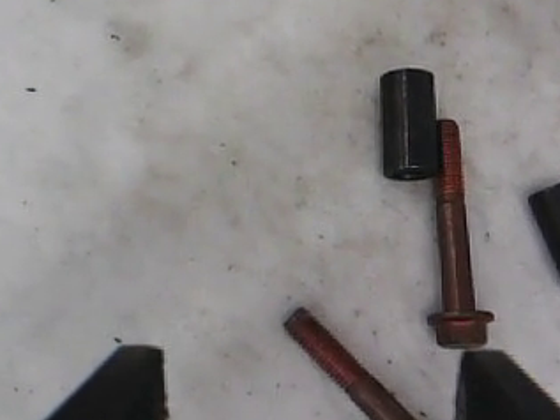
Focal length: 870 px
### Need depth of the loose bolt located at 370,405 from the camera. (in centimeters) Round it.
26 cm

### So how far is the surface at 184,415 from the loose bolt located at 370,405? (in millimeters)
54 mm

